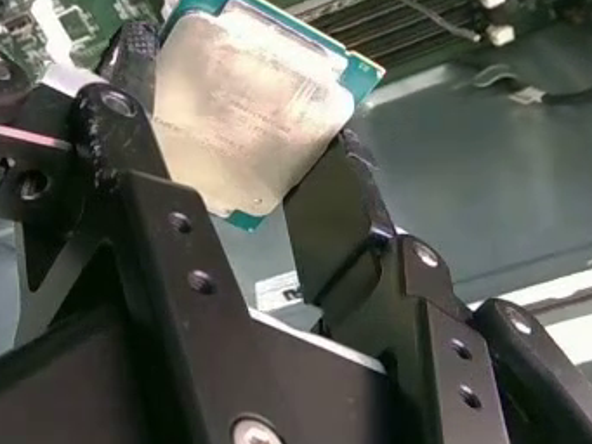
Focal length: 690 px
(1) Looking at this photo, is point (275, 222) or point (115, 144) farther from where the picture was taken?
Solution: point (275, 222)
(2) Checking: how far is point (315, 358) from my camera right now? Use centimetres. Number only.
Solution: 9.1
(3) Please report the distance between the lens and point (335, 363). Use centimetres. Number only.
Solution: 9.3
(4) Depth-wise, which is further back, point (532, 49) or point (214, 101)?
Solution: point (532, 49)
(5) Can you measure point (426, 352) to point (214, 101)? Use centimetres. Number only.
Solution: 7.0
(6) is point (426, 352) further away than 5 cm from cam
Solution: yes
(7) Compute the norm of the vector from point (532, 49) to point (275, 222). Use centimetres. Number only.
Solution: 14.3
